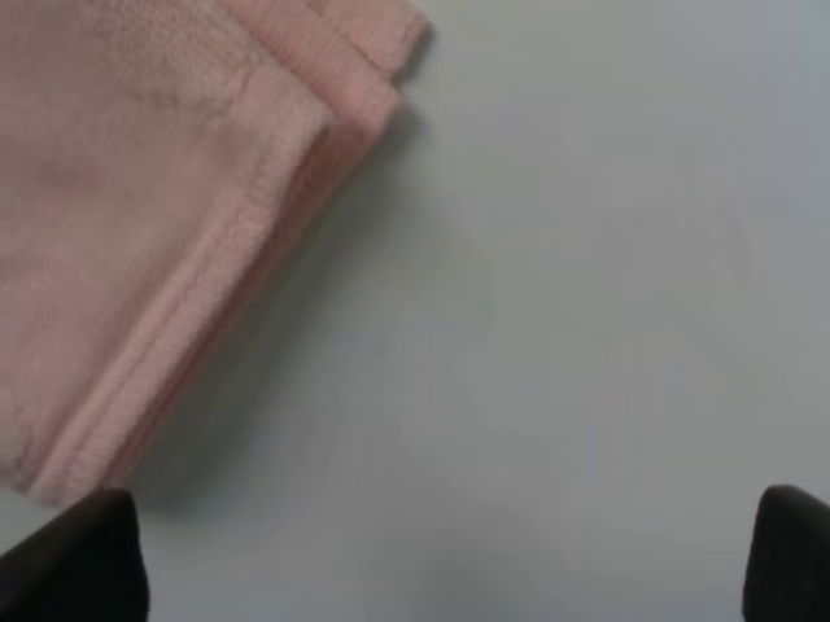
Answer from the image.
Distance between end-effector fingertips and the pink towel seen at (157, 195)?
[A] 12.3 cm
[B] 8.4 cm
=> B
